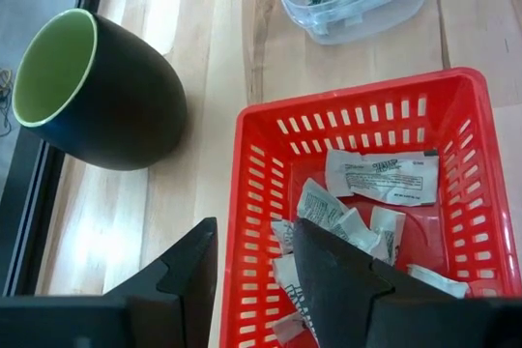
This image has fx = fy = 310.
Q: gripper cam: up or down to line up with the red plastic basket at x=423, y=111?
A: up
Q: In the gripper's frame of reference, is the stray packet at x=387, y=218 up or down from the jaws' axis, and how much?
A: down by 2.3 cm
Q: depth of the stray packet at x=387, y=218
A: about 16.8 cm
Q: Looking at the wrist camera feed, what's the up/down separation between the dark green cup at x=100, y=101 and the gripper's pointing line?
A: up by 3.4 cm
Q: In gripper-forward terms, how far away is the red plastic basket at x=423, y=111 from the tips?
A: about 5.8 cm
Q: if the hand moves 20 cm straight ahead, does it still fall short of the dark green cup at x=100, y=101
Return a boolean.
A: false
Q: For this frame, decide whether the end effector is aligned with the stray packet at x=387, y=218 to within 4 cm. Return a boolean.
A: false
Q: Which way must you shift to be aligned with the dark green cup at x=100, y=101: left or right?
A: left
